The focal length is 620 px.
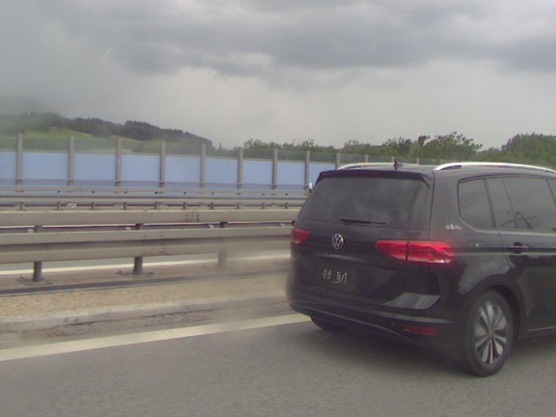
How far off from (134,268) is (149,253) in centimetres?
18

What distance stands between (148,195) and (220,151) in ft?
16.2

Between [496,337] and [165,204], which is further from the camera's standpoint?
[165,204]

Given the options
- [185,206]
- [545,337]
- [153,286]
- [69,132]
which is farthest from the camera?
[185,206]

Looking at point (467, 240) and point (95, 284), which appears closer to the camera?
point (95, 284)

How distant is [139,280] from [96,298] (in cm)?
27

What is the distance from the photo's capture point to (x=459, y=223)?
5.26 m

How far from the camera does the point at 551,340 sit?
6518 mm

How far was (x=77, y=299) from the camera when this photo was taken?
10.7 feet

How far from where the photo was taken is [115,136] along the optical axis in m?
23.3

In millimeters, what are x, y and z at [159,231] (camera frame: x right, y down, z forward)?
(-648, 125, 3297)

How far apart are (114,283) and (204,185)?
21.5 metres

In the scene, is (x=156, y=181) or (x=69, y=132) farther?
(x=156, y=181)

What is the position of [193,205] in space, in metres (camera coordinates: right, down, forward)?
(-3.30, -0.11, 23.77)

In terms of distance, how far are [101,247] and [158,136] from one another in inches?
859

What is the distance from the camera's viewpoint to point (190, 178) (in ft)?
84.9

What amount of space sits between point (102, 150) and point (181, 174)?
150 inches

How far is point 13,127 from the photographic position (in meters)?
20.5

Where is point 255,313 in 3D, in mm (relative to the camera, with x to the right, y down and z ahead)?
(-156, 629, 3924)

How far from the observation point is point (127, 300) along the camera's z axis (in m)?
3.28

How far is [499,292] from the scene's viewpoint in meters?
5.42

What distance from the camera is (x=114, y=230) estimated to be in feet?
11.1

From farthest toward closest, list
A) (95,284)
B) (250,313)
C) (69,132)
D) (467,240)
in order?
(69,132), (467,240), (250,313), (95,284)
